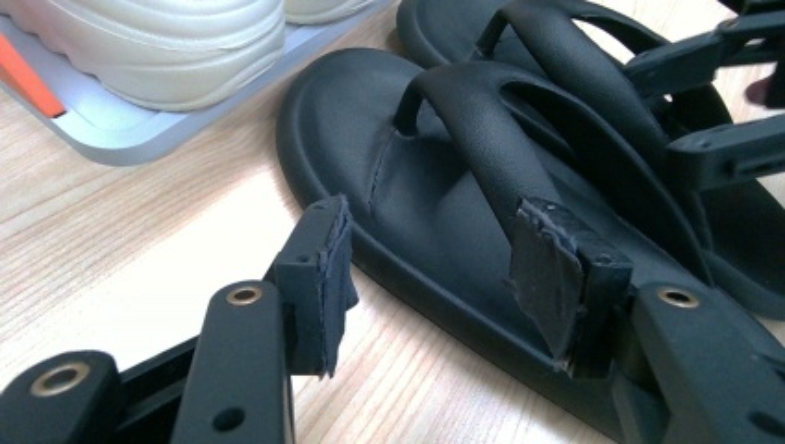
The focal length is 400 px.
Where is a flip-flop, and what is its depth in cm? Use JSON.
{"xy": [434, 163], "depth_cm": 19.7}
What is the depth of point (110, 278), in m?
0.149
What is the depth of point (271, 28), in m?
0.170
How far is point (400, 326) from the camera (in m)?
0.170
